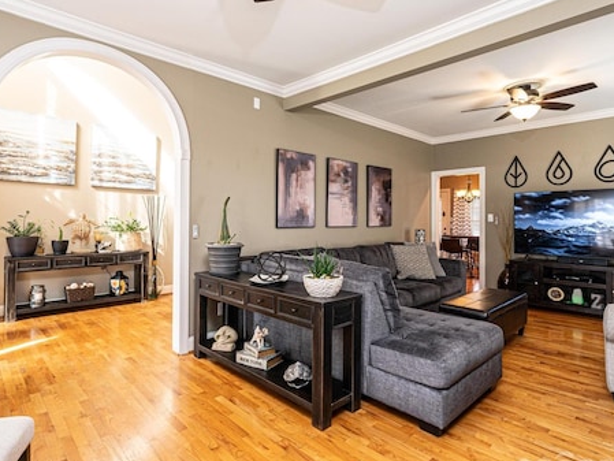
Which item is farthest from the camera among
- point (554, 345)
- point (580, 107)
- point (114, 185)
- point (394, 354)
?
point (114, 185)

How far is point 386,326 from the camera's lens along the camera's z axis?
262 centimetres

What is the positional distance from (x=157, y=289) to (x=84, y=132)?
259 cm

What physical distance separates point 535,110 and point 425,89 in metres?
1.19

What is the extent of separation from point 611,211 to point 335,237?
3.62m

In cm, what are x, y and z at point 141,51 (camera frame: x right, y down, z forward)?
(-144, -157, 324)

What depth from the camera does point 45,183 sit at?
201 inches

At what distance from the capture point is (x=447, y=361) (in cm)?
223

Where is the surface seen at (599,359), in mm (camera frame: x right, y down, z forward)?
(2668, 1164, 3357)

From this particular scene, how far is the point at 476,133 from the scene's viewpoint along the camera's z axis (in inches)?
241

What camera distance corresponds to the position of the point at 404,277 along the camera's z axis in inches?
197

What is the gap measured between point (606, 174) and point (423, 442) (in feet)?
15.9

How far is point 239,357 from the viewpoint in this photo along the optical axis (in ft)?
9.83

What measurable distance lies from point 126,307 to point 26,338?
4.64 ft

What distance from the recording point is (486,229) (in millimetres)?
6083

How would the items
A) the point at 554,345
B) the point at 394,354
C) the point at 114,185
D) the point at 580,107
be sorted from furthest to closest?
the point at 114,185 → the point at 580,107 → the point at 554,345 → the point at 394,354

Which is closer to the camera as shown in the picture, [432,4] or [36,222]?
[432,4]

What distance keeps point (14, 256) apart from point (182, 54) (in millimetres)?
3276

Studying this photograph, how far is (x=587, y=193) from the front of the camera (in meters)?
4.89

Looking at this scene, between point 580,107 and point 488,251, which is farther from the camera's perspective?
point 488,251

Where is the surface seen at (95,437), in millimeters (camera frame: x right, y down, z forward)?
(-1221, 1187, 2246)

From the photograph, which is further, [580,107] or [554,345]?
[580,107]

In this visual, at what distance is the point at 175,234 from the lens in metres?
3.56
